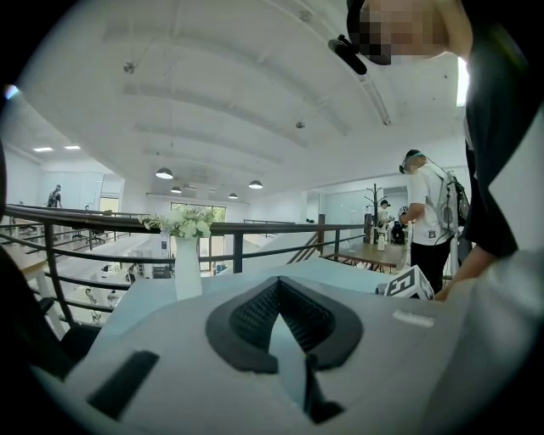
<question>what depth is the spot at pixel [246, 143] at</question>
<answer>~4.134 metres</answer>
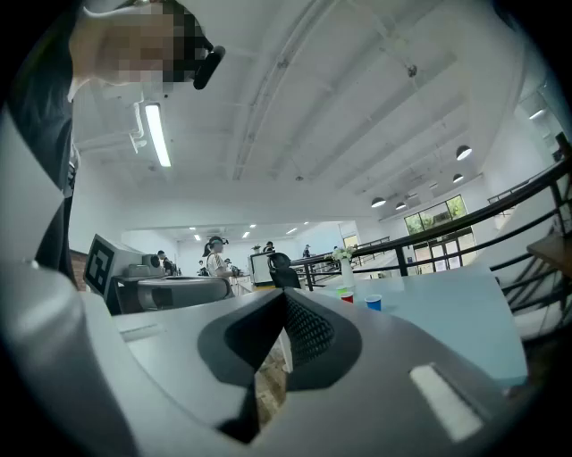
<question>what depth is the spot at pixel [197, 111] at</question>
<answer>~1.668 metres</answer>
